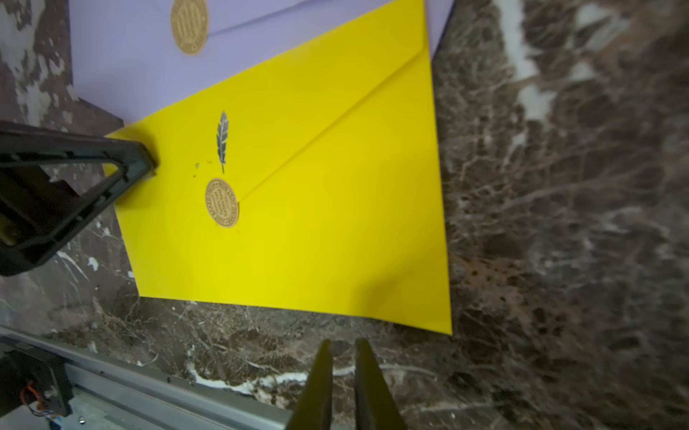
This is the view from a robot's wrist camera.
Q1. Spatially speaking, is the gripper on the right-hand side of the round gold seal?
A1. Yes.

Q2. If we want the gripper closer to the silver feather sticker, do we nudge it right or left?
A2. left

